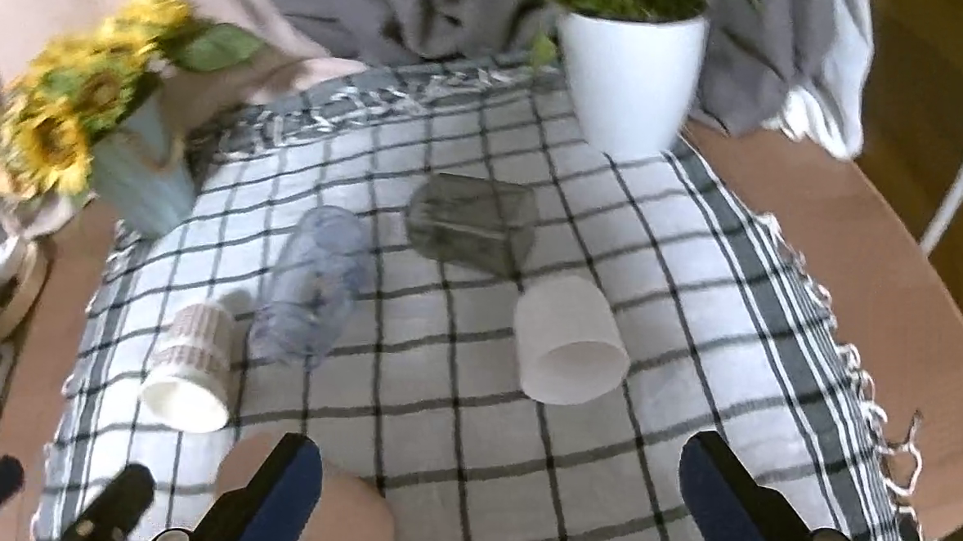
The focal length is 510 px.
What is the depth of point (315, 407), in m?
0.353
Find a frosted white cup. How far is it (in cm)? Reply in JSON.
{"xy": [571, 352], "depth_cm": 29.4}
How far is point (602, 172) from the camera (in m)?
0.474
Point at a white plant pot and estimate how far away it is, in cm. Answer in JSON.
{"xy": [630, 76], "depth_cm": 40.2}
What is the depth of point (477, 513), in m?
0.294
